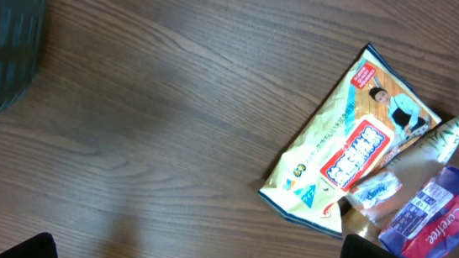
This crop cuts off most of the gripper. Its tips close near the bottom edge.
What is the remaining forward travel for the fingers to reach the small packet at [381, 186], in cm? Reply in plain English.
The fingertips would draw level with the small packet at [381, 186] after a forward move of 20 centimetres.
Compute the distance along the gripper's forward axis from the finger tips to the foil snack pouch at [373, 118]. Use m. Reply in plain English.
The approach depth from the fingertips to the foil snack pouch at [373, 118] is about 0.24 metres.
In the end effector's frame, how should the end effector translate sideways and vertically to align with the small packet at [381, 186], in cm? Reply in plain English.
The in-plane displacement from the gripper axis to the small packet at [381, 186] amounts to 22 centimetres to the right and 11 centimetres down.
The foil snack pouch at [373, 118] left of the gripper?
No.
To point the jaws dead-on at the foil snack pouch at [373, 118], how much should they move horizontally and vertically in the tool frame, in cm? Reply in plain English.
In the end effector's frame, pointing the fingers straight at the foil snack pouch at [373, 118] calls for a shift of 22 centimetres to the right and 4 centimetres down.
